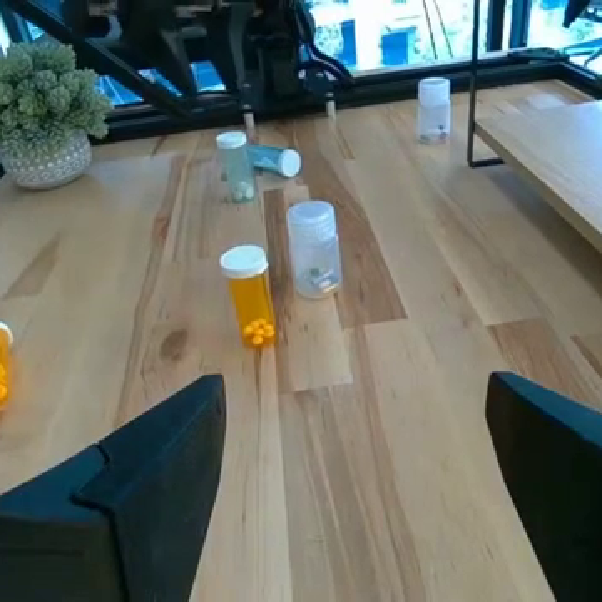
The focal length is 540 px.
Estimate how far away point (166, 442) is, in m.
0.074
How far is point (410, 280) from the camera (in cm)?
38.8
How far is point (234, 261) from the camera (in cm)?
31.6
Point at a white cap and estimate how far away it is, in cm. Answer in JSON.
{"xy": [244, 261], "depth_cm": 31.5}
